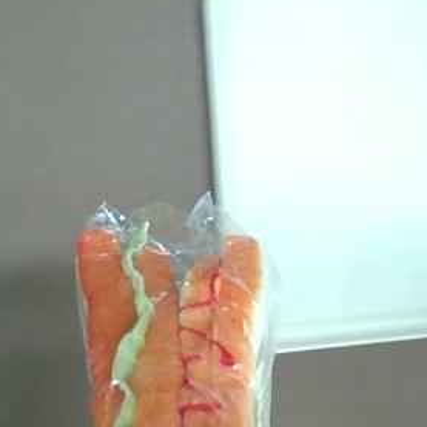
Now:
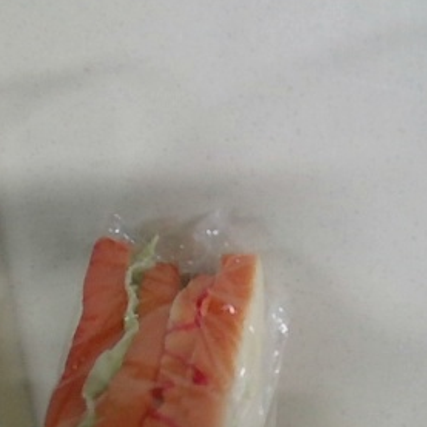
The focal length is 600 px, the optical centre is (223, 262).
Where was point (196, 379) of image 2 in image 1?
moved
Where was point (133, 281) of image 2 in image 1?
moved
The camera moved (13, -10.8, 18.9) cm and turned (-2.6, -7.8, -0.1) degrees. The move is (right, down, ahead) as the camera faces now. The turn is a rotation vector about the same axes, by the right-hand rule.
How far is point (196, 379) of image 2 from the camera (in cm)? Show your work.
Match in image 1: it moved, so can't triangulate
Estimated depth ≈ 15.0 cm
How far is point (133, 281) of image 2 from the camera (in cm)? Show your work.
Match in image 1: it moved, so can't triangulate
Estimated depth ≈ 18.2 cm
